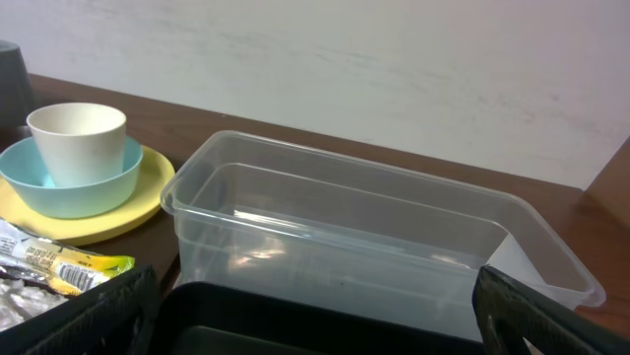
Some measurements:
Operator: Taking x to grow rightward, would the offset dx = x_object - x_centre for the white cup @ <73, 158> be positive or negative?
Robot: negative
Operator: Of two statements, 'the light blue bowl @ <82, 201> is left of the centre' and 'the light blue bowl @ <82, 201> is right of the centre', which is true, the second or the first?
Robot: the first
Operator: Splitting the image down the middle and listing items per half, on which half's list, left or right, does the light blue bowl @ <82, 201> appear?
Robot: left
